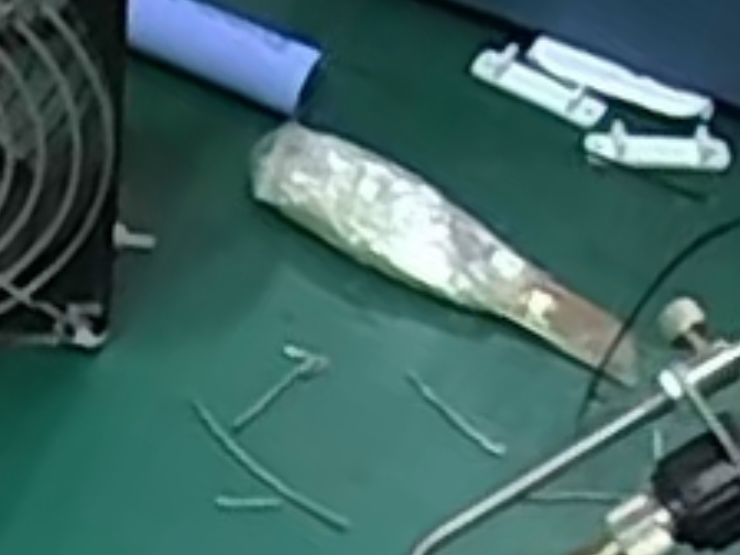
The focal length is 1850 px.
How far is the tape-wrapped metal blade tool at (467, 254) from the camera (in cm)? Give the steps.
Edge pixels: (251, 155), (635, 349)
Physical size across the view ≈ 10.5 cm
Size in pixels = √((635 - 251)² + (349 - 155)²) = 430 px
Distance from the camera = focal length · physical size / size in pixels = 1850 · 10.5 / 430 = 45.2 cm
